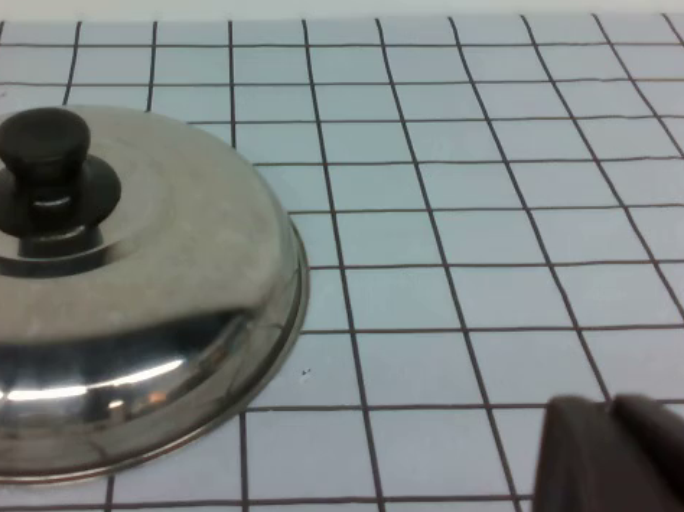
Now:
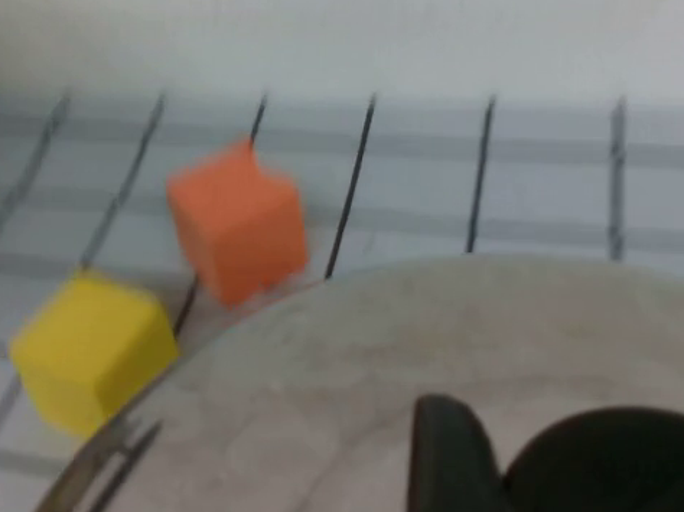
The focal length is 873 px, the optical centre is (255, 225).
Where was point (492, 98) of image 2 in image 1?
[80, 19]
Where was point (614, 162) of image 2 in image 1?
[152, 52]
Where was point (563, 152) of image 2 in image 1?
[124, 47]
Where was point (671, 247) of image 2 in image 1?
[178, 93]
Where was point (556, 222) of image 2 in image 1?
[116, 83]
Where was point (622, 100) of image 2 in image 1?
[159, 17]
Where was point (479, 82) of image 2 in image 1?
[72, 5]
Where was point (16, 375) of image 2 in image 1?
out of view
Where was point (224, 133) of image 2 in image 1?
out of view
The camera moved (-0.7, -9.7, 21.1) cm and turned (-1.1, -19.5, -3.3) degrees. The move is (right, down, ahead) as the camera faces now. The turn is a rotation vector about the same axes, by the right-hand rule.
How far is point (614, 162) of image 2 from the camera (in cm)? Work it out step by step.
Same point in image 1: (152, 52)
Lens distortion: small
With the camera's turn undone = (152, 52) rotated by (1.1, 19.5, 3.3) degrees = (464, 34)
Parallax in x = 464 - 614 = -150 px
Pixels from centre = 464 - 255 = 209 px
Depth = (focal length * move right - pixels from centre * move ahead) / parallax = (873 * (-0.7) - 209 * 21.1) / (-150) = (-611.1 - 4409.9) / (-150) = -5021 / (-150) = 33.5 cm
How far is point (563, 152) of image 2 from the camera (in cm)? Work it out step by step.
Same point in image 1: (124, 47)
Lens distortion: small
With the camera's turn undone = (124, 47) rotated by (1.1, 19.5, 3.3) degrees = (435, 29)
Parallax in x = 435 - 563 = -128 px
Pixels from centre = 435 - 255 = 180 px
Depth = (focal length * move right - pixels from centre * move ahead) / parallax = (873 * (-0.7) - 180 * 21.1) / (-128) = (-611.1 - 3798) / (-128) = -4409.1 / (-128) = 34.4 cm
